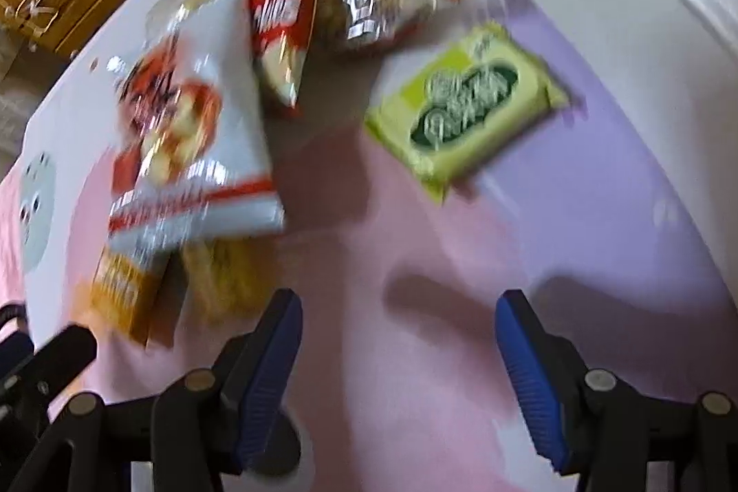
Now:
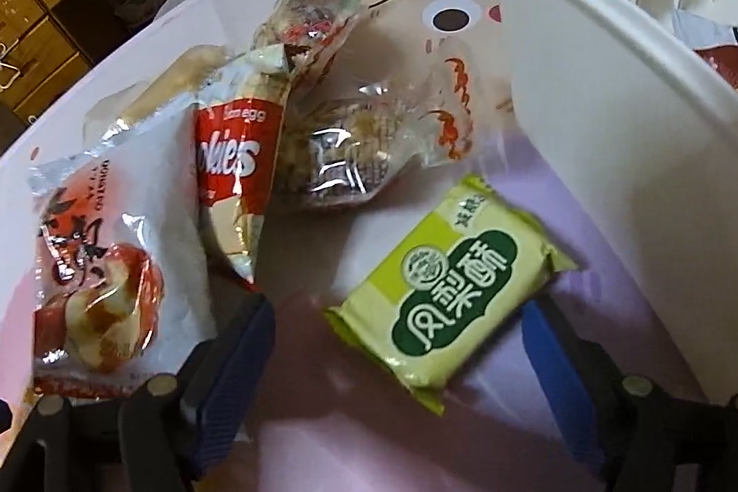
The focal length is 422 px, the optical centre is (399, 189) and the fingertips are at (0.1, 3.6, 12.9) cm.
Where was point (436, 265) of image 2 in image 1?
[449, 80]
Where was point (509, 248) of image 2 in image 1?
[512, 75]
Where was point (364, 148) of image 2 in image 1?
out of view
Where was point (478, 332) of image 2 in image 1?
[482, 142]
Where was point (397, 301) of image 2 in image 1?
[417, 108]
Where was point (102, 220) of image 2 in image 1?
[173, 71]
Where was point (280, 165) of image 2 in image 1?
[319, 18]
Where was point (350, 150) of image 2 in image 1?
[375, 0]
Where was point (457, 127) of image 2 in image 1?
out of view
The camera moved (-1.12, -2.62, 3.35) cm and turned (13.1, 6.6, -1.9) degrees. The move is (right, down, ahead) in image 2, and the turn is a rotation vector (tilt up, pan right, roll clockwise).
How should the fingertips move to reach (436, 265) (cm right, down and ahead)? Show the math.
Same point in image 1: (449, 80)
Lens distortion: small
Corrected for the turn = (449, 80) rotated by (-13.1, -6.6, 1.9) degrees = (401, 180)
Parallax in y = 180 - 265 = -85 px
Pixels from centre = 180 - 189 = -9 px
Depth = (focal length * move down - pixels from centre * move ahead) / parallax = (422 * (-2.62) - (-9) * 3.35) / (-85) = (-1105.64 - (-30.15)) / (-85) = -1075.49 / (-85) = 12.7 cm
Right of the camera = (x - centre x) * depth / focal length = (436 - 399) * 12.7 / 422 = 1.1 cm
Down from the camera = (y - centre y) * depth / focal length = (265 - 189) * 12.7 / 422 = 2.3 cm
Offset = (right, down, depth) - fingertips = (1.1, 2.3, 12.7) - (0.1, 3.6, 12.9) = (1.0, -1.3, -0.2) cm
Would the fingertips close on that exact spot? maybe
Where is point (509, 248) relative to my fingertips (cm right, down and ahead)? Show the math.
Same point in image 1: (512, 75)
Lens distortion: too large to triangulate
Depth by eye ≈ 11.9 cm
Right of the camera = (x - centre x) * depth / focal length = (509 - 399) * 11.9 / 422 = 3.1 cm
Down from the camera = (y - centre y) * depth / focal length = (248 - 189) * 11.9 / 422 = 1.7 cm
Offset = (right, down, depth) - fingertips = (3.1, 1.7, 11.9) - (0.1, 3.6, 12.9) = (3.0, -1.9, -1.0) cm
Would the fingertips close on that exact spot? no
